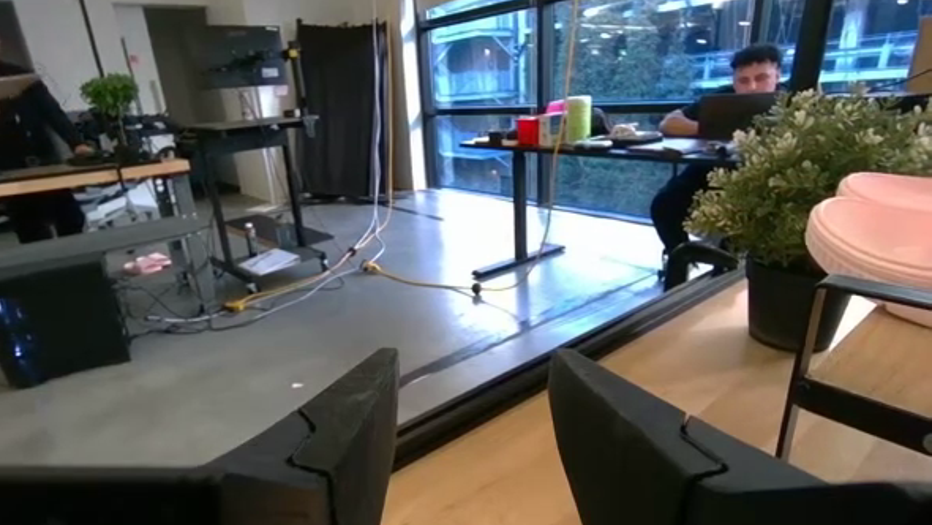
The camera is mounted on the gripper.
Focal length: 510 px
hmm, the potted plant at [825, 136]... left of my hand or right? right
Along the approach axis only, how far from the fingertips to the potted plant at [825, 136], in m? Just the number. 0.312
